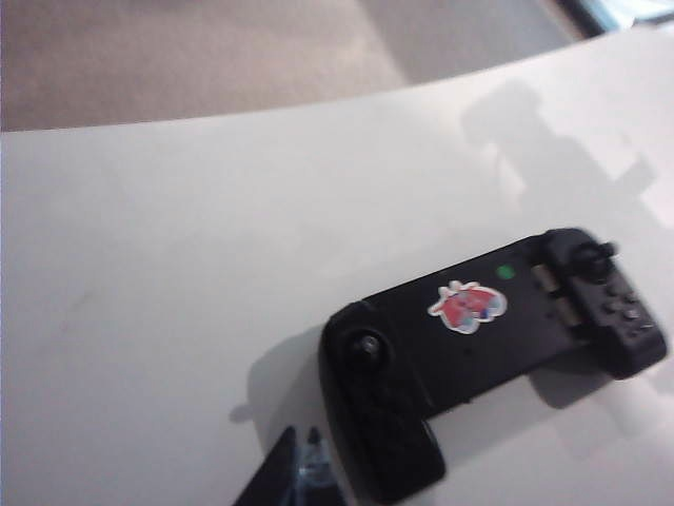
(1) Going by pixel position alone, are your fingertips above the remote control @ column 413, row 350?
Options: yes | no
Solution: no
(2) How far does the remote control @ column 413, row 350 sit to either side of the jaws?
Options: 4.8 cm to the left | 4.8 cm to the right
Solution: 4.8 cm to the right
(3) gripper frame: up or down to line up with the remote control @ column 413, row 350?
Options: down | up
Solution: down
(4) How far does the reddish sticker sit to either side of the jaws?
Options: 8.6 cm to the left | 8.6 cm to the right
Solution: 8.6 cm to the right
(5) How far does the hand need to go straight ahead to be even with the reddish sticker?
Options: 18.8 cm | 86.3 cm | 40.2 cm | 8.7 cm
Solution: 18.8 cm
